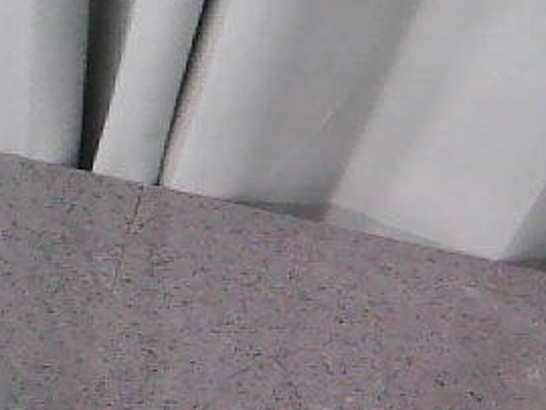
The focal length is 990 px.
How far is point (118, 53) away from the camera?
0.602 metres

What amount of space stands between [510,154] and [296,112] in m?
0.137

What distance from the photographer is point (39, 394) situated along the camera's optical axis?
1.763 feet

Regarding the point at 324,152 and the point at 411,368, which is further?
the point at 324,152

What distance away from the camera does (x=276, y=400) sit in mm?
563

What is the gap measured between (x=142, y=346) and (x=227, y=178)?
0.135m

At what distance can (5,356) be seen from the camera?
54.9cm

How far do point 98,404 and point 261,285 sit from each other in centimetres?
12.9

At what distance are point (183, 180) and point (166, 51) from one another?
0.104m

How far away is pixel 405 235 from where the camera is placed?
69.3 centimetres

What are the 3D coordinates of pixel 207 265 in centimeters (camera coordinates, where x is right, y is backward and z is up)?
(-4.0, -62.0, -3.8)

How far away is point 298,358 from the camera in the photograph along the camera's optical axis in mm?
586

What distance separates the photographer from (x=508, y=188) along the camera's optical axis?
0.630 meters

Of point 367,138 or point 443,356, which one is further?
point 367,138

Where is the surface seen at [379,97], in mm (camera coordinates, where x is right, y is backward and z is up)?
(68, -639, 69)

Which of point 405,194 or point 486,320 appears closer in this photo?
point 486,320

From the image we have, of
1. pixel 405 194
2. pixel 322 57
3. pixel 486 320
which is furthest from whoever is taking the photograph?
pixel 405 194

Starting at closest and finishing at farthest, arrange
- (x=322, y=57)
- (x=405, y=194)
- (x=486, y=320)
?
(x=322, y=57) → (x=486, y=320) → (x=405, y=194)

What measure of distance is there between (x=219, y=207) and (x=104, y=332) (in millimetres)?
125

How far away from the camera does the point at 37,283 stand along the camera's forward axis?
0.585 meters

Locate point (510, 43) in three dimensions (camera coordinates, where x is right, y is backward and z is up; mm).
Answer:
(138, -571, 94)

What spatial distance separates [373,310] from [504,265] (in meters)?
0.112

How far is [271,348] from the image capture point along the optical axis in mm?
587
